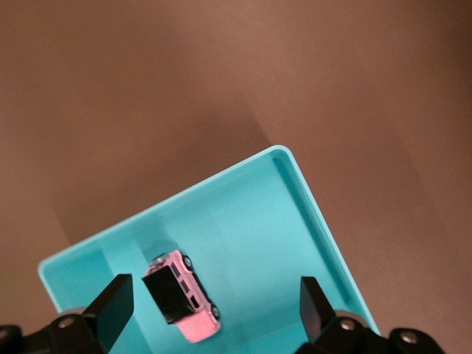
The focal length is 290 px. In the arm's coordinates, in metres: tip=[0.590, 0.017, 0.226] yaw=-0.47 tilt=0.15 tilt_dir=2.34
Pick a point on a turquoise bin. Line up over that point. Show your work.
Turquoise bin: at (249, 225)
Spot straight below the gripper: (251, 210)
Error right in the picture ≈ -0.003 m
Error up in the picture ≈ -0.021 m
Picture right, in the arm's axes = (cos(yaw), sin(yaw)) = (cos(-0.47), sin(-0.47)) = (0.892, -0.453)
Picture up, in the arm's axes = (-sin(yaw), cos(yaw)) = (0.453, 0.892)
Move = error right * picture right + error up * picture up = -0.003 * (0.892, -0.453) + (-0.021) * (0.453, 0.892) = (-0.012, -0.017) m
Goal = tip + move = (0.590, 0.017) + (-0.012, -0.017) = (0.578, 0.000) m
Length of the move = sqrt((-0.012)^2 + (-0.017)^2) = 0.021 m
Lined up already (within 0.02 m)? 0.021 >= 0.02, so no
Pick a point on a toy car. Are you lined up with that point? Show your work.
Toy car: at (172, 283)
Spot straight below the gripper: (251, 210)
Error right in the picture ≈ -0.096 m
Error up in the picture ≈ -0.085 m
Picture right, in the arm's axes = (cos(yaw), sin(yaw)) = (cos(-0.47), sin(-0.47)) = (0.892, -0.453)
Picture up, in the arm's axes = (-sin(yaw), cos(yaw)) = (0.453, 0.892)
Move = error right * picture right + error up * picture up = -0.096 * (0.892, -0.453) + (-0.085) * (0.453, 0.892) = (-0.124, -0.032) m
Goal = tip + move = (0.590, 0.017) + (-0.124, -0.032) = (0.466, -0.015) m
Length of the move = sqrt((-0.124)^2 + (-0.032)^2) = 0.128 m
Lined up (within 0.02 m)? 0.128 >= 0.02, so no
